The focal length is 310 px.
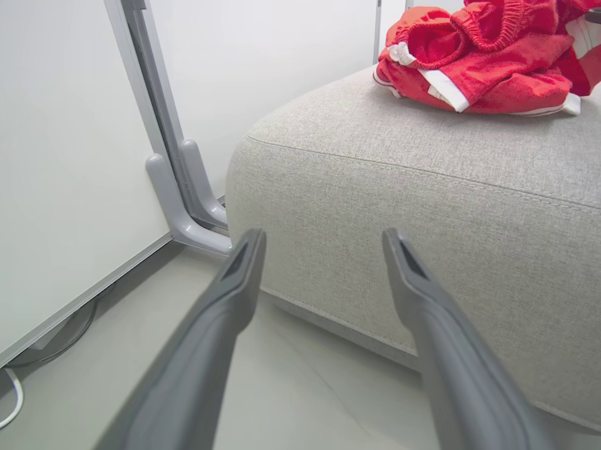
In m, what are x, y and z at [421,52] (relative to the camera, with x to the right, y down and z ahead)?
(0.123, -0.177, 0.294)

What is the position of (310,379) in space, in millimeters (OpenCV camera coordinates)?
(17, 235, 469)

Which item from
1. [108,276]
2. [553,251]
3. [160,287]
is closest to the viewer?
[553,251]

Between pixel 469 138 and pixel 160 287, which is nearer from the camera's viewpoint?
pixel 469 138

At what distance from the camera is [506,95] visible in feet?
0.831

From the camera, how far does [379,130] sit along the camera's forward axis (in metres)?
0.306

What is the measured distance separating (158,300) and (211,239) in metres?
0.150

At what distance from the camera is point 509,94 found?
25.2 cm

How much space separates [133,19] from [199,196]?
0.337 metres

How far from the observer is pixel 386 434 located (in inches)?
15.71

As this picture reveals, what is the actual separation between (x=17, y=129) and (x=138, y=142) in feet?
0.549

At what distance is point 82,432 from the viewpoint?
442 millimetres

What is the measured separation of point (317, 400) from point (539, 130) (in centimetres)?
43.7

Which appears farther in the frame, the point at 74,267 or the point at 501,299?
the point at 74,267

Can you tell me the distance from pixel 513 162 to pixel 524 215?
4.9cm

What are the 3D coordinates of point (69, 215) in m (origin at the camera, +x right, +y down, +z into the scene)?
(-0.349, -0.014, 0.492)

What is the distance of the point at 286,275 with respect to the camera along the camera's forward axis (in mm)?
406

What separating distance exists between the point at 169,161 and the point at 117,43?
211mm

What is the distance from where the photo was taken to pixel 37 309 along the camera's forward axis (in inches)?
19.21

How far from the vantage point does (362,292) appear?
13.47 inches

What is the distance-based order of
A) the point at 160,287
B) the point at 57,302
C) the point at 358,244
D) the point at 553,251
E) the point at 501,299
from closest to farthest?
the point at 553,251 → the point at 501,299 → the point at 358,244 → the point at 57,302 → the point at 160,287

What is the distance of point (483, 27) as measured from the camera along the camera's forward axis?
10.11 inches

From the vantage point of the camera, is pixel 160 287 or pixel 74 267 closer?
pixel 74 267
